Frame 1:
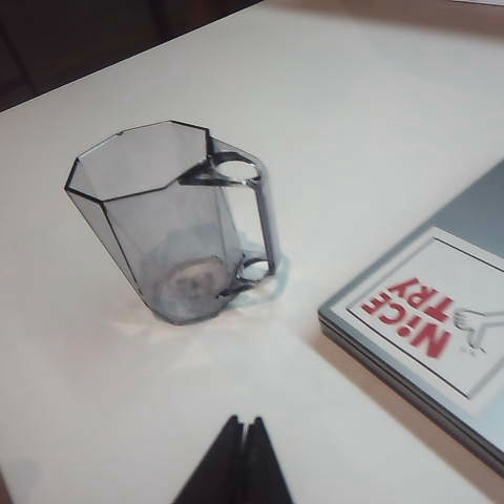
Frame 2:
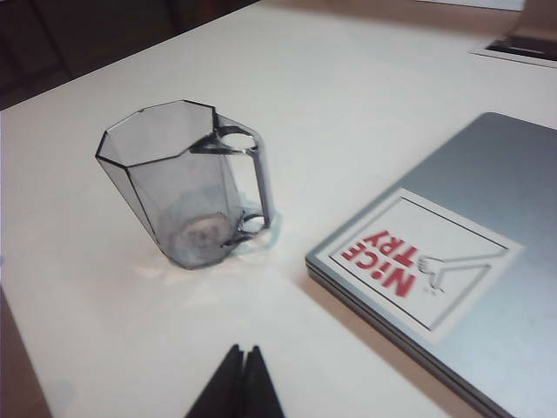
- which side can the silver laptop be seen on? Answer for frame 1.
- Right.
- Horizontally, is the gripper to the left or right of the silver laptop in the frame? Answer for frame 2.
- Left.
